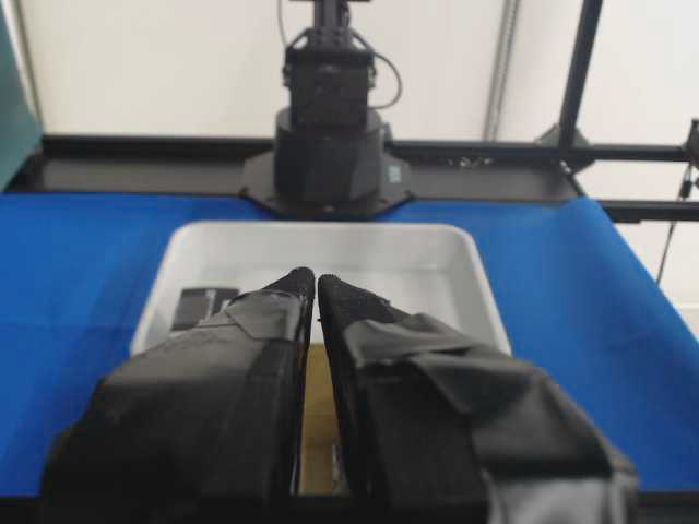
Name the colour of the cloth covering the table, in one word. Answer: Blue
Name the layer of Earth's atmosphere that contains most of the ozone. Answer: The stratosphere
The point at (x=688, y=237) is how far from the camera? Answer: 1505 mm
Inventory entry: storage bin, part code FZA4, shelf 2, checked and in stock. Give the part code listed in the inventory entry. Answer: FZA4
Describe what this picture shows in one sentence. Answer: Two dark, tape-wrapped gripper fingers reach over a tray holding a few objects on a covered table, with a black robot base mounted on a frame behind it.
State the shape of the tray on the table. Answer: The tray is rectangular with rounded corners.
